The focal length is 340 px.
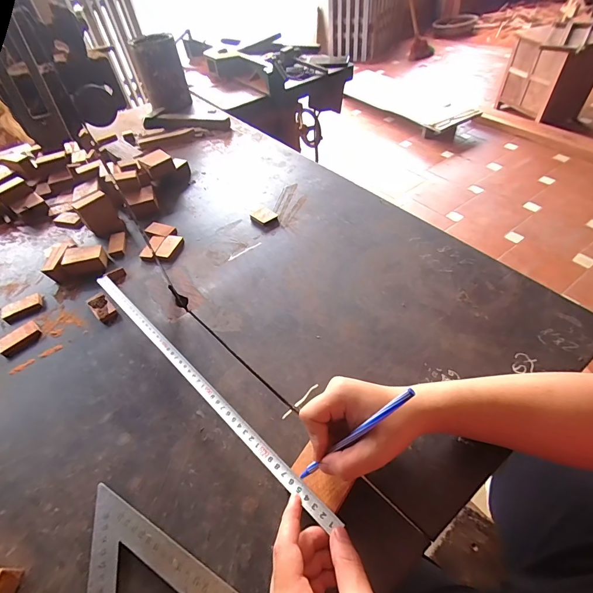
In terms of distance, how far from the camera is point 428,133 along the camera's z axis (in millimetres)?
2440

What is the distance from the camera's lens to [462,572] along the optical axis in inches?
19.70

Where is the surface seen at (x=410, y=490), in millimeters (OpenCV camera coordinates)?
(115, 194, 341)

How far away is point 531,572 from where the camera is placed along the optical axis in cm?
40.9

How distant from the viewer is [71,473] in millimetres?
377

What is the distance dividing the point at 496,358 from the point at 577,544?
0.766 ft

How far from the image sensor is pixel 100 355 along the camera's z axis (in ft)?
1.57

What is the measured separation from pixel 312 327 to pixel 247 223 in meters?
0.28

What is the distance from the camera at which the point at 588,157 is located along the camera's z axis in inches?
85.48

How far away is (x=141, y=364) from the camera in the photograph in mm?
461

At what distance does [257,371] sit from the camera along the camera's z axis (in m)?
0.44

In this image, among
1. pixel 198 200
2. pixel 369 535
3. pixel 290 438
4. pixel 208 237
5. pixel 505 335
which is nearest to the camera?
pixel 369 535

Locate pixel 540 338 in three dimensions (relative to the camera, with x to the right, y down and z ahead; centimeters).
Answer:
(30.9, 5.3, 43.2)

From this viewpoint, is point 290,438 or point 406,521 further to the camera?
point 290,438

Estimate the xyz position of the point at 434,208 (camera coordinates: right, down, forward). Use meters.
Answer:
(0.793, -0.507, 1.958)

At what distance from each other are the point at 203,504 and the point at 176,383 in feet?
0.48

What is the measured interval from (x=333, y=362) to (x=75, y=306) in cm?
42.0

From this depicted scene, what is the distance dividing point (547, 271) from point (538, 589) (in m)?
1.61

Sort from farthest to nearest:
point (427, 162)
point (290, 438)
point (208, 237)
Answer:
point (427, 162) → point (208, 237) → point (290, 438)

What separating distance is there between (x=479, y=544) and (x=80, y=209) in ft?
2.85

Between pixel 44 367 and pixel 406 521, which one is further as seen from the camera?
pixel 44 367

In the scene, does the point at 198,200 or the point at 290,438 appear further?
the point at 198,200

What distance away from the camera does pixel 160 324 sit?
50.0 cm
